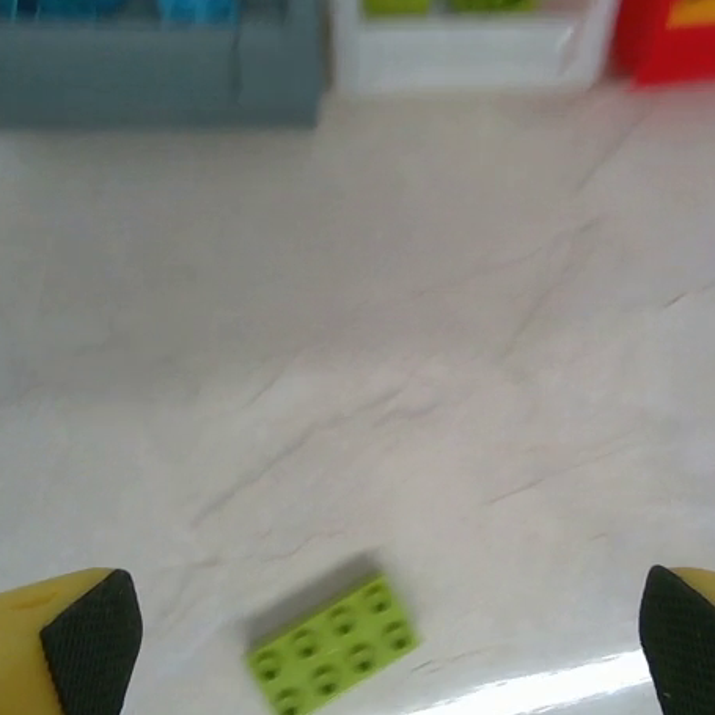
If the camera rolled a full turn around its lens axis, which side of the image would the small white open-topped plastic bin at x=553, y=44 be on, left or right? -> right
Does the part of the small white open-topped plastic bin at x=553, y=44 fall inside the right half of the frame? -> yes
